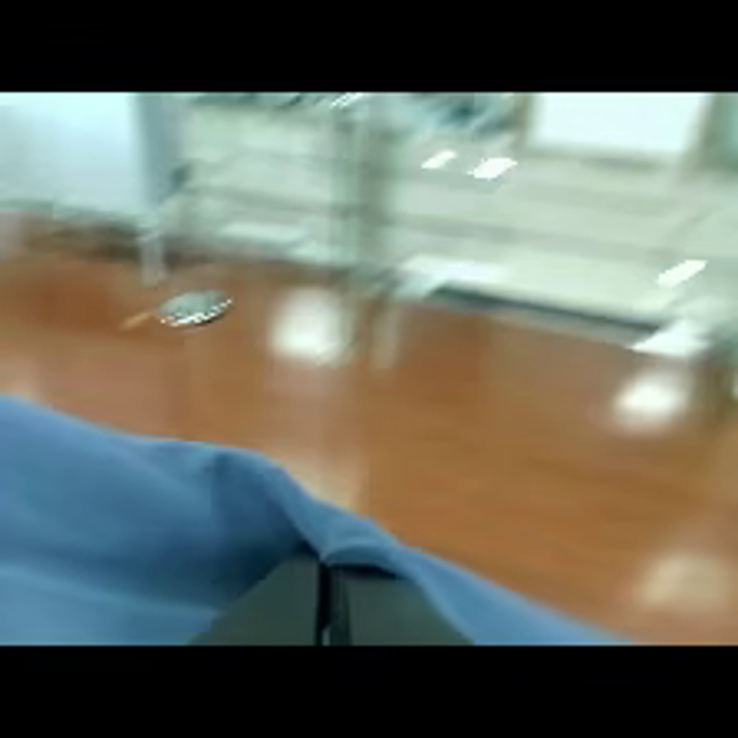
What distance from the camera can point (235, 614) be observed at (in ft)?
0.47
